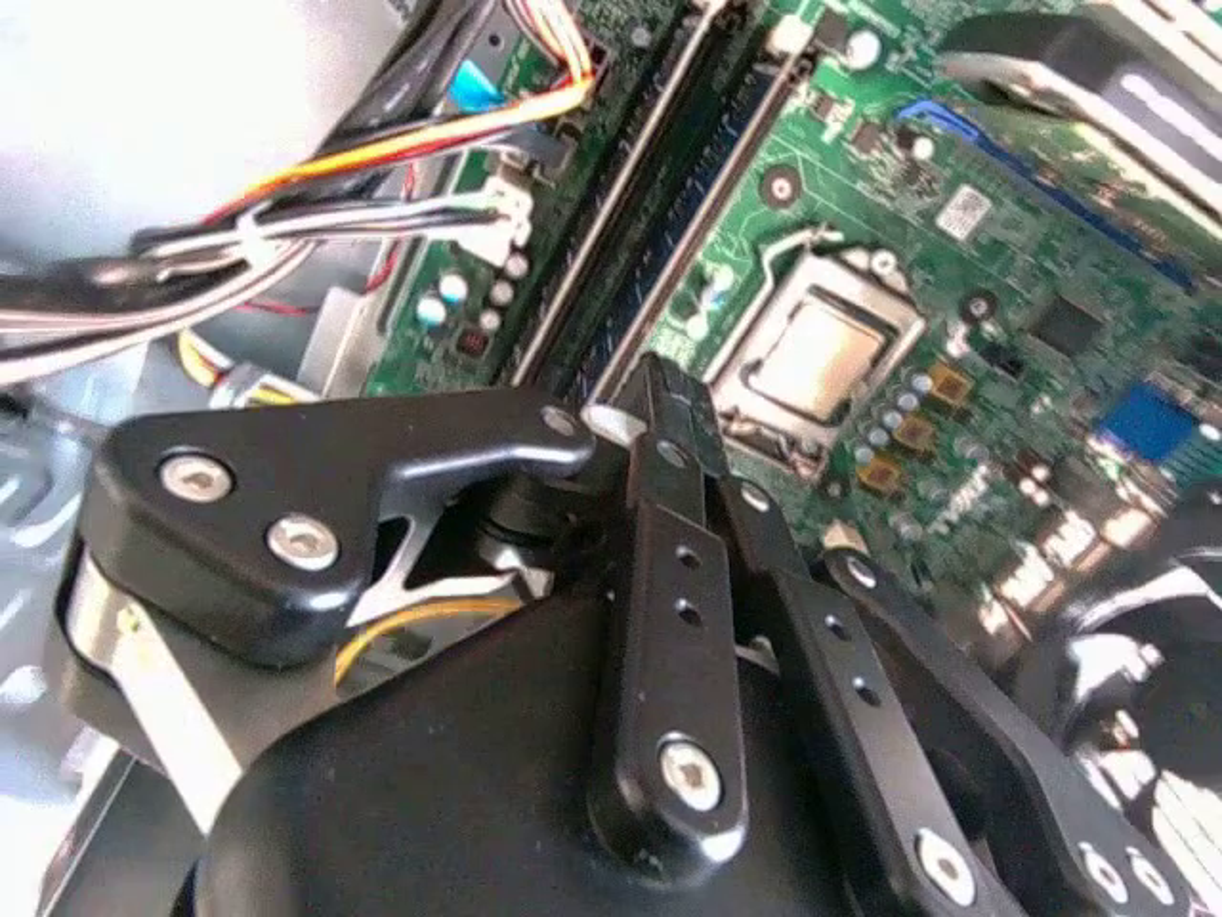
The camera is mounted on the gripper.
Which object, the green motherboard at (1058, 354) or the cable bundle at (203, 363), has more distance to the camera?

The green motherboard

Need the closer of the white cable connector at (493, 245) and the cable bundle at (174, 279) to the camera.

The cable bundle

